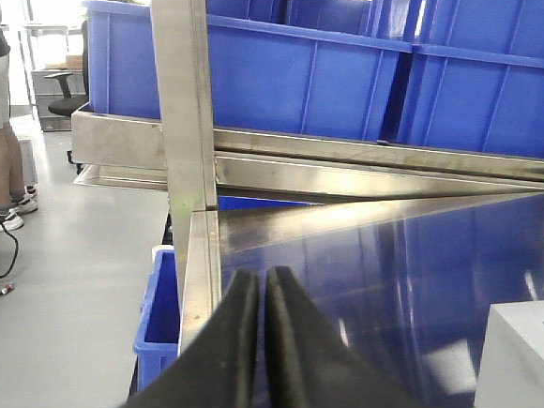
> Please verify whether the lens is less than 210 in from the spot at pixel column 44, row 249.
[A] No [B] Yes
B
> Please verify whether the lens is less than 2 in from the spot at pixel column 375, row 397.
[A] Yes [B] No
B
> Please verify whether the lens is less than 60 in from the spot at pixel column 170, row 147.
[A] No [B] Yes
B
> Please verify whether the lens is less than 100 in from the spot at pixel column 54, row 346.
[A] No [B] Yes
B
> Please verify whether the lens is less than 50 in from the spot at pixel column 37, row 247.
[A] No [B] Yes
A
> Please verify whether the lens is less than 20 in from the spot at pixel column 473, row 103.
[A] Yes [B] No
B
> Between the spot at pixel column 44, row 249 and the spot at pixel column 37, row 247, what's the distance?
[A] 8 in [B] 2 in [C] 4 in
B
